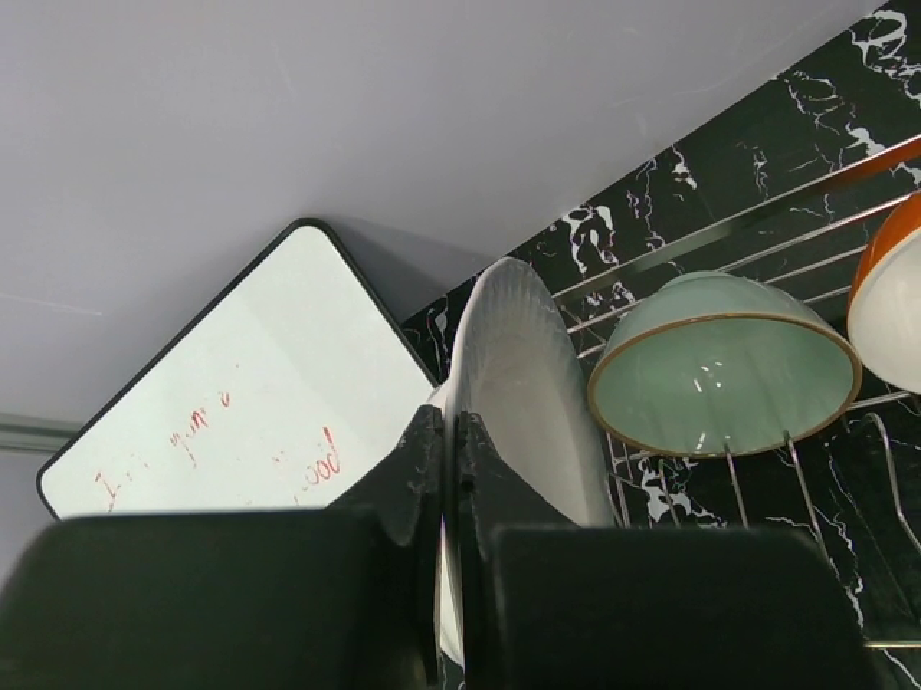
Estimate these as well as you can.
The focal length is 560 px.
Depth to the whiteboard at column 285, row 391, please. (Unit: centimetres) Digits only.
43.5
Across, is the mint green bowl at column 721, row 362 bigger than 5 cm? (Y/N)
Y
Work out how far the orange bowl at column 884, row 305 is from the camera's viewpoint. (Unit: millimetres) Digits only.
224
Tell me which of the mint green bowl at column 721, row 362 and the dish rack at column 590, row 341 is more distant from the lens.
dish rack
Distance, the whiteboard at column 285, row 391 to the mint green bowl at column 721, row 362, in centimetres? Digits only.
30.9
